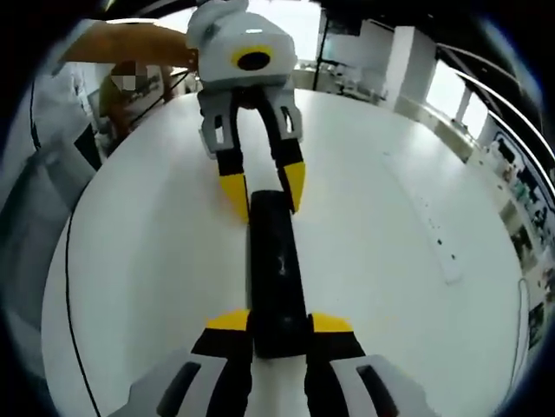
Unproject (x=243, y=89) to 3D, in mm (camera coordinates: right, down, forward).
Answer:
(-33, -122, 134)

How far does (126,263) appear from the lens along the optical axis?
0.455 feet

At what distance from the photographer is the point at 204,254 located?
157 mm

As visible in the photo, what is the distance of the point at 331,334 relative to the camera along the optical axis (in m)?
0.085

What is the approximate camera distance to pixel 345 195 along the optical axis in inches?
8.49

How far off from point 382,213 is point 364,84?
307.2 cm

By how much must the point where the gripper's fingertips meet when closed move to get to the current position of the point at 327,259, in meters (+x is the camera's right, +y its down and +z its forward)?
(0.033, -0.022, 0.035)

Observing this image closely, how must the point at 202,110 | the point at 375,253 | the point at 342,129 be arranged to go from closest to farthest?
the point at 202,110 → the point at 375,253 → the point at 342,129

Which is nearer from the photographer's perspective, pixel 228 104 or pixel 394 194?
pixel 228 104

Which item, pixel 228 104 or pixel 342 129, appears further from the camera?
pixel 342 129

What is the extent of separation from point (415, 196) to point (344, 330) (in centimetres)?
25.8

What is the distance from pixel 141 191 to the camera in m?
0.199

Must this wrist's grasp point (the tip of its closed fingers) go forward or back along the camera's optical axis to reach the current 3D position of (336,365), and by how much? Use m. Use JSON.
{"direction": "back", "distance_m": 0.069}

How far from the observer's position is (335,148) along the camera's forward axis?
28.6 centimetres

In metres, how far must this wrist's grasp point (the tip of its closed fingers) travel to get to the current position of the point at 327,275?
0.042

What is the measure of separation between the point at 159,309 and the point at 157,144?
0.307 meters

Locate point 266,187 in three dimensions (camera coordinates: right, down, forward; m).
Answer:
(-0.014, -0.042, 0.213)

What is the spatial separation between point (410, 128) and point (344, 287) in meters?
0.709

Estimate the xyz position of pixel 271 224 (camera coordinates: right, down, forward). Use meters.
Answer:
(-0.006, 0.001, 0.159)

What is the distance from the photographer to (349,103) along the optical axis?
52.6 centimetres

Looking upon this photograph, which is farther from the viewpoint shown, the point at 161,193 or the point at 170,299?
the point at 161,193

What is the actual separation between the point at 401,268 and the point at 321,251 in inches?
3.67

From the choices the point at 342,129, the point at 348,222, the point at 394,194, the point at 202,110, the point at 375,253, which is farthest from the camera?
the point at 342,129

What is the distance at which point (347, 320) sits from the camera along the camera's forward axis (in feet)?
0.425

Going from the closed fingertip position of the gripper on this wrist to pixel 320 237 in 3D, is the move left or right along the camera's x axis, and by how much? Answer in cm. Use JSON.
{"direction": "right", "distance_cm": 3.0}

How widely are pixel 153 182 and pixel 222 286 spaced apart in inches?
7.17

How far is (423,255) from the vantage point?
170 millimetres
